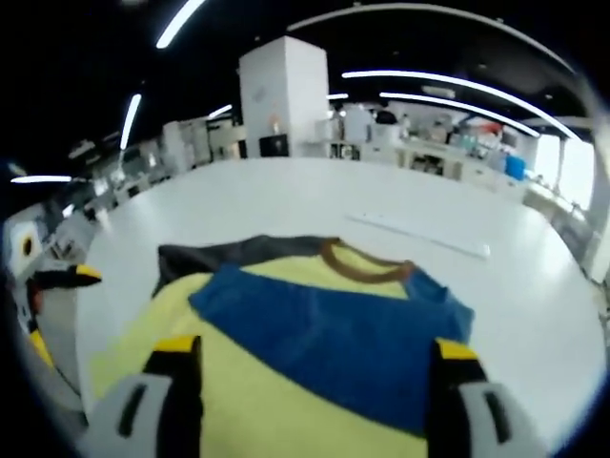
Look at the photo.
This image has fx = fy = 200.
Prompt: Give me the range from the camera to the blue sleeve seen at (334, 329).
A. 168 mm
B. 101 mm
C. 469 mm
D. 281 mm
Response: A

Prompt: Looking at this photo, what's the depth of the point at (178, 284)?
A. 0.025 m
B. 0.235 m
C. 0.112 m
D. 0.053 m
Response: B

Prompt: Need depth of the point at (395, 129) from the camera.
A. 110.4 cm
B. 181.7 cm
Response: B

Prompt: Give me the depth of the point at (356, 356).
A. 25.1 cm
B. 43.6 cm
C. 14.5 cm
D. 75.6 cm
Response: C

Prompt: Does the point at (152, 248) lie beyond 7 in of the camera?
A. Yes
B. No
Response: A

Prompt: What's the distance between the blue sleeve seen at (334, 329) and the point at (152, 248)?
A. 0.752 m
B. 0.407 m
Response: B

